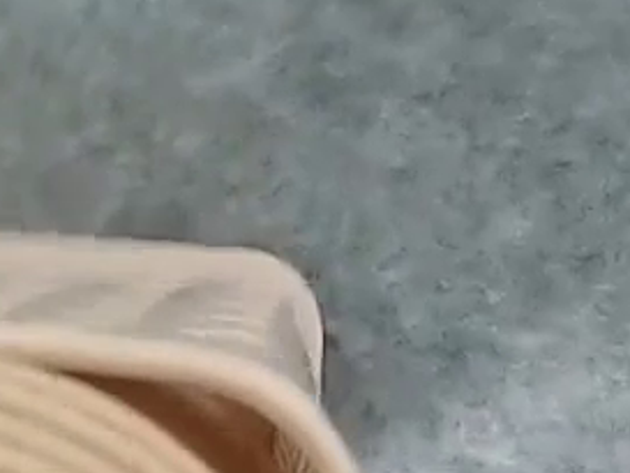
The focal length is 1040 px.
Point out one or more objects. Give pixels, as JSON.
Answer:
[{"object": "basket", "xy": [77, 280]}]

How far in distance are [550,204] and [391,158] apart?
1.57 inches

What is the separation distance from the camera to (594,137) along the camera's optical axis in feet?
0.817

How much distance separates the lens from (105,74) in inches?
9.84

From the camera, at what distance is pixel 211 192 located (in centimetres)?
25.1

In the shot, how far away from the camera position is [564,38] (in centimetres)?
24.8

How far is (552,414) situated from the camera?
0.252 metres

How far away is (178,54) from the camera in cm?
25.0

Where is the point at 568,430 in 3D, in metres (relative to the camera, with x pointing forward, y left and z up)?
(0.252, -0.063, -0.048)

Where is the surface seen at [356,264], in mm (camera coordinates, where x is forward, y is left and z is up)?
(251, -10, -7)

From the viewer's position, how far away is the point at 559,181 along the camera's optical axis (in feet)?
0.819

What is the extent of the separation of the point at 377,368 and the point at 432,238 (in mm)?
34

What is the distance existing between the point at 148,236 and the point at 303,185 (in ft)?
0.127

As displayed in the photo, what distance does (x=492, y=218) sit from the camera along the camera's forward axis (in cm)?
25.0
